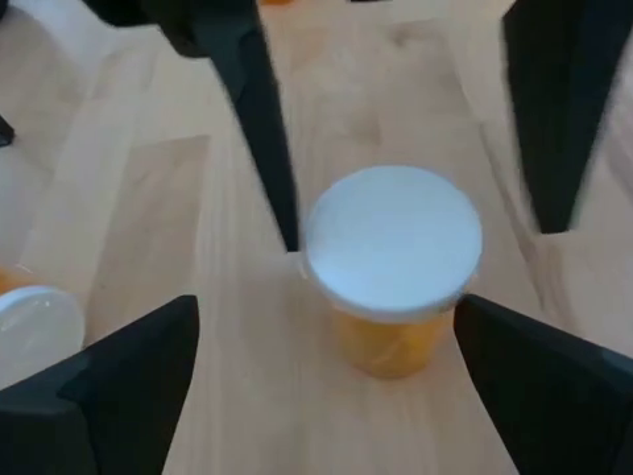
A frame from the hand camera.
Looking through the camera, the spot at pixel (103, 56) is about 12 in away.
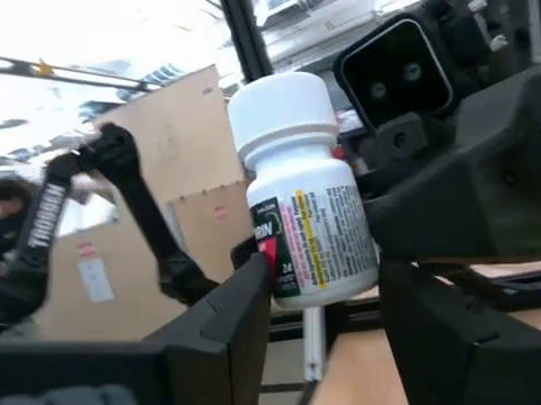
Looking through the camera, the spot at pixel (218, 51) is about 139 in away.
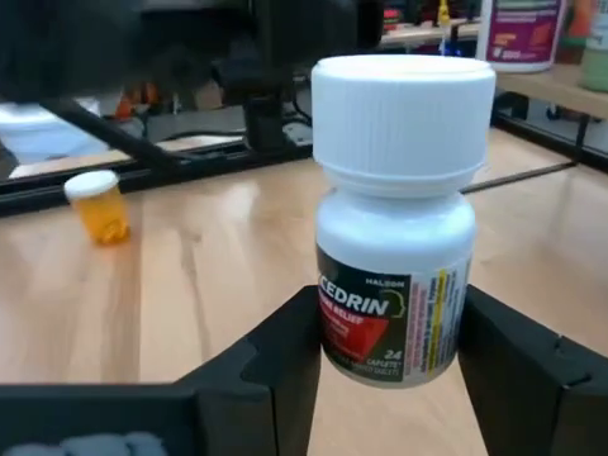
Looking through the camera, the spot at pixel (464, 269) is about 3 in away.
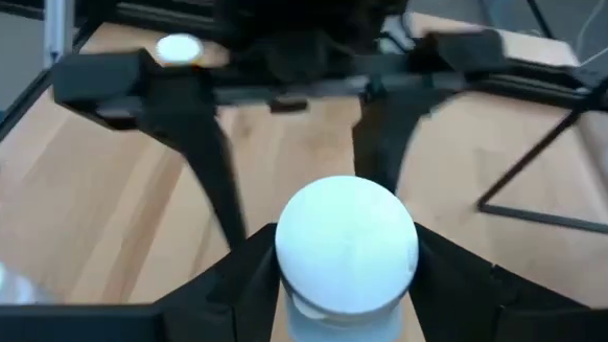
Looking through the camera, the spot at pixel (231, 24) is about 5 in away.
